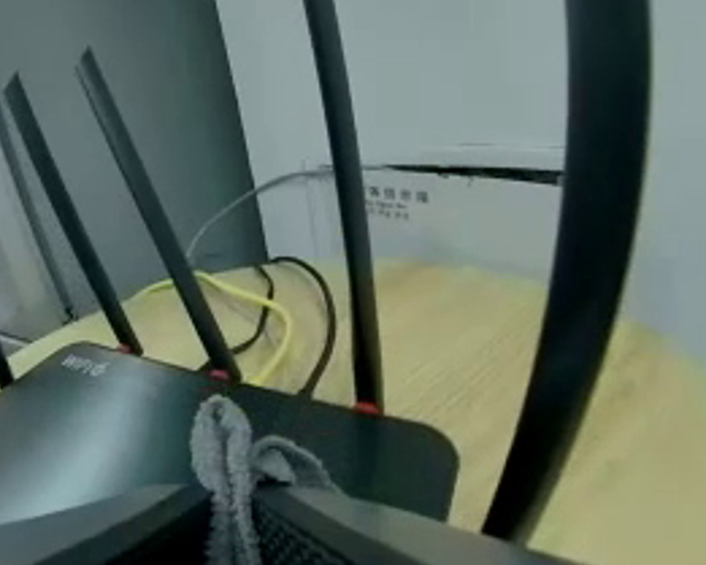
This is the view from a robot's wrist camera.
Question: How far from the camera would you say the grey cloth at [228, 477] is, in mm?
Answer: ~97mm.

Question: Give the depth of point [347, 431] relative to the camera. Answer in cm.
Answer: ~16cm.

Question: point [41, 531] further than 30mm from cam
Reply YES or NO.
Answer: YES.

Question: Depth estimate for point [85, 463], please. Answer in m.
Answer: ~0.14m.

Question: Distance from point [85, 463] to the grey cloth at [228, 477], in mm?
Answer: ~93mm.

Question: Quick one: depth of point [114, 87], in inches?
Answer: ~17in.

